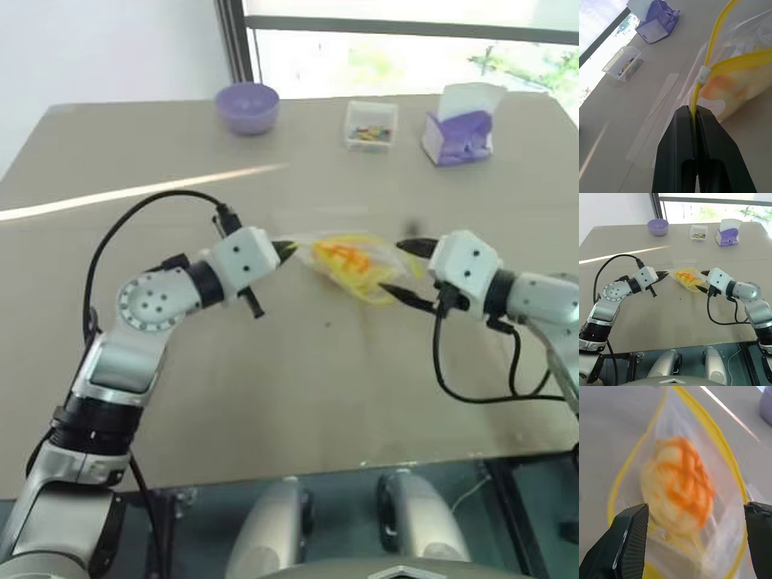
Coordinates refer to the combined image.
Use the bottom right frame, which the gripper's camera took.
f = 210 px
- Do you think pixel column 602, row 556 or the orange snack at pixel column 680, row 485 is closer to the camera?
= pixel column 602, row 556
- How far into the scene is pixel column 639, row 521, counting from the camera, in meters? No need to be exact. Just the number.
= 0.08
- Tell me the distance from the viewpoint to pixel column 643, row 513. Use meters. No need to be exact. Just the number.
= 0.09
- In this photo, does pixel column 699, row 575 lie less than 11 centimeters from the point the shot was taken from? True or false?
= False.
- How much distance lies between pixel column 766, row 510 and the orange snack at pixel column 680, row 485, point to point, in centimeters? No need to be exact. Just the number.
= 9
